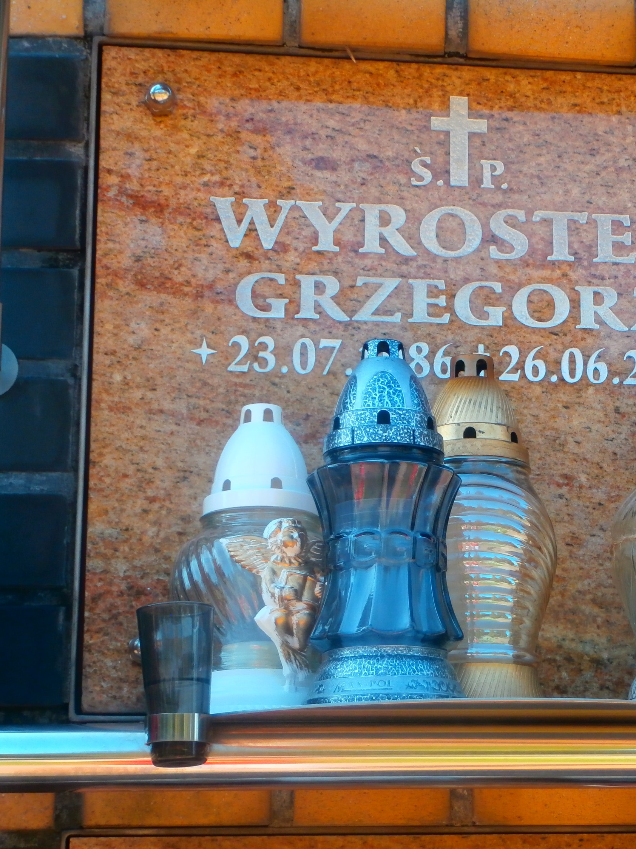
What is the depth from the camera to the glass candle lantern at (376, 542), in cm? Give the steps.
Opposite edges: (379, 338), (385, 700)
True size across the line of sight ≈ 22.0 cm
Size in the image = √((385 - 379)² + (700 - 338)²) = 362 px
Focal length ≈ 2220 px
Distance = focal length · true size / size in the image = 2220 · 22.0 / 362 = 134.9 cm
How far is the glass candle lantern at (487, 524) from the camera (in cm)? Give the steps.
Opposite edges: (487, 355), (507, 696)
True size across the line of sight ≈ 22.5 cm
Size in the image = √((507 - 487)² + (696 - 355)²) = 342 px
Distance = focal length · true size / size in the image = 2220 · 22.5 / 342 = 146.1 cm
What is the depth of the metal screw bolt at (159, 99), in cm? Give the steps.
Opposite edges: (159, 82), (159, 115)
True size across the line of sight ≈ 2.4 cm
Size in the image = 115 - 82 = 33 px
Distance = focal length · true size / size in the image = 2220 · 2.4 / 33 = 161.5 cm
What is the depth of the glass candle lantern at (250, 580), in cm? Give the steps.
Opposite edges: (248, 404), (248, 710)
True size across the line of sight ≈ 19.1 cm
Size in the image = 710 - 404 = 306 px
Distance = focal length · true size / size in the image = 2220 · 19.1 / 306 = 138.6 cm
